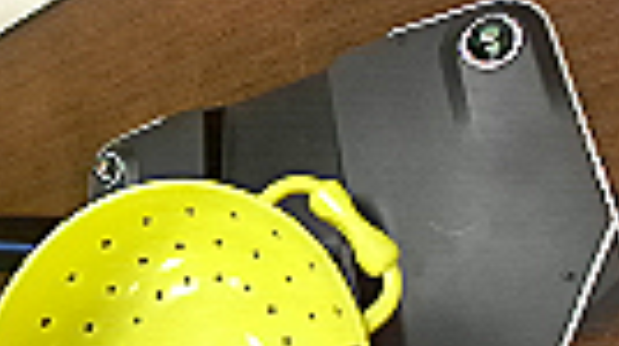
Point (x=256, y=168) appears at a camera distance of 57.2 cm.
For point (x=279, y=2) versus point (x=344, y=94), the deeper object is point (x=279, y=2).
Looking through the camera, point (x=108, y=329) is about 15.2 cm away.
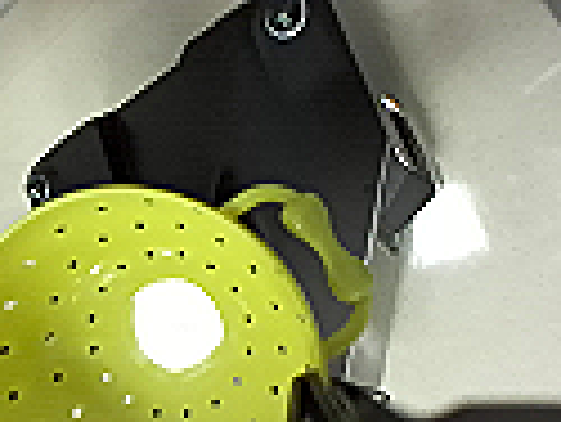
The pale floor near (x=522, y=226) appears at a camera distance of 68.8 cm.
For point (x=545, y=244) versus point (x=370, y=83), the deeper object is point (x=545, y=244).
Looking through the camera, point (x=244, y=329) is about 15.3 cm away.
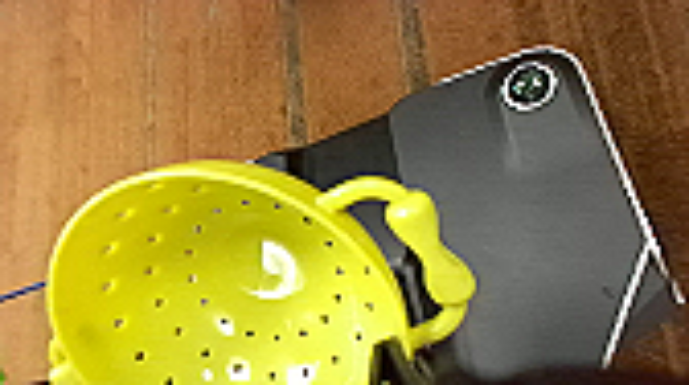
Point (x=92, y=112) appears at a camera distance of 138.8 cm.
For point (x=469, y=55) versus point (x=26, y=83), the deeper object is point (x=26, y=83).
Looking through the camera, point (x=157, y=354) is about 15.3 cm away.
